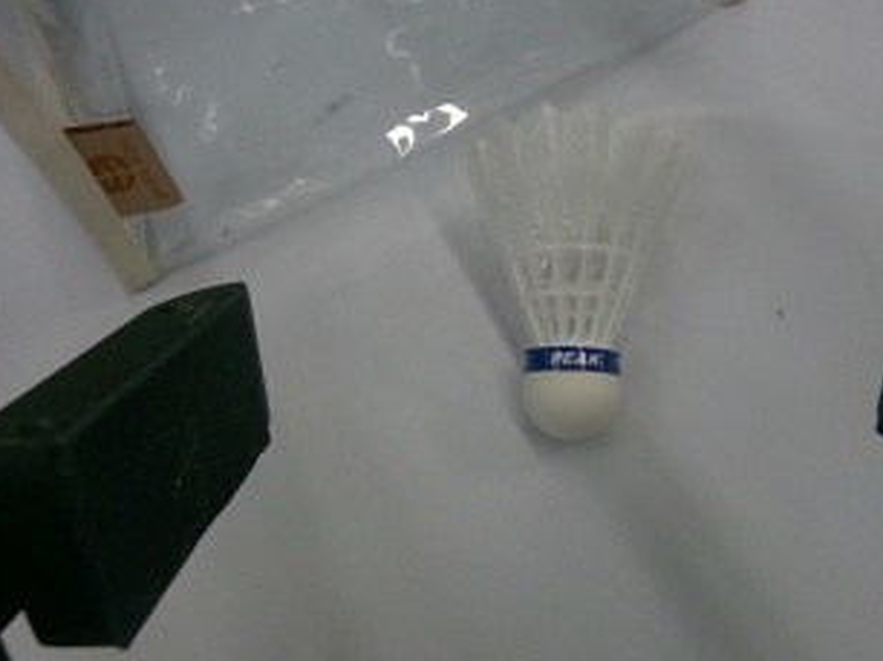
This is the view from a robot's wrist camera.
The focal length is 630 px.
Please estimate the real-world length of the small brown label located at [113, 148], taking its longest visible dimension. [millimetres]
28 mm
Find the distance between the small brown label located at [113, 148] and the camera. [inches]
7 in
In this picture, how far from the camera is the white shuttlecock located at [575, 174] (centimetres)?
16 cm
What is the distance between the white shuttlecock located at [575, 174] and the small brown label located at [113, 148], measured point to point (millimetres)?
124 mm
